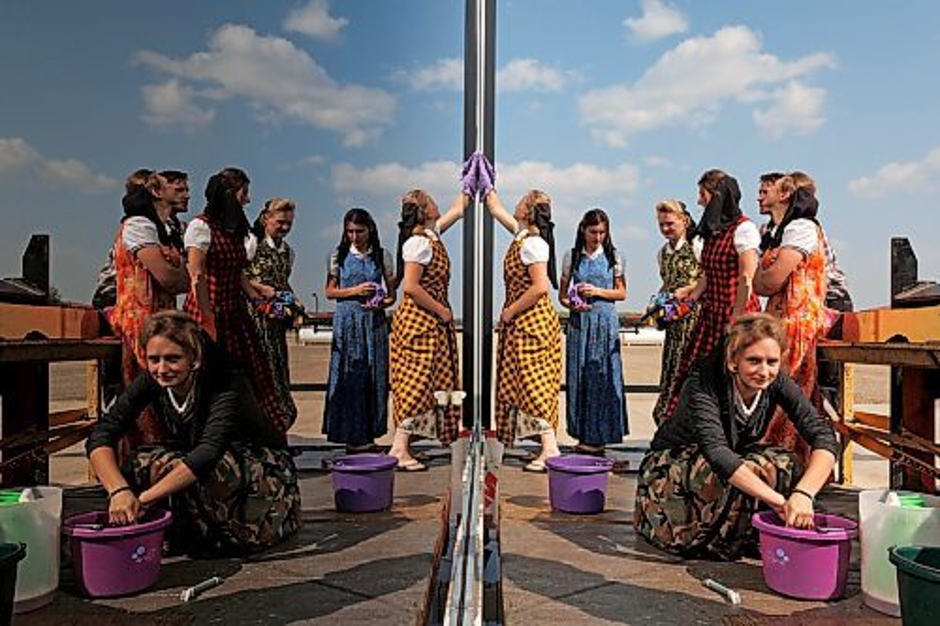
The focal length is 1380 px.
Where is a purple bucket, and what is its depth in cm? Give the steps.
Pixel: (805, 555)
Endpoints: (762, 546), (846, 564)
Apparent size = √((846 - 762)² + (564 - 546)²) = 86 px
Actual size ≈ 30.7 cm
Distance from the camera = focal length · actual size / apparent size = 1380 · 30.7 / 86 = 492.6 cm
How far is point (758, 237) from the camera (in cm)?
541.1
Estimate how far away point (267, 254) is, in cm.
346.2
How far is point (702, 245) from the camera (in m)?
5.720
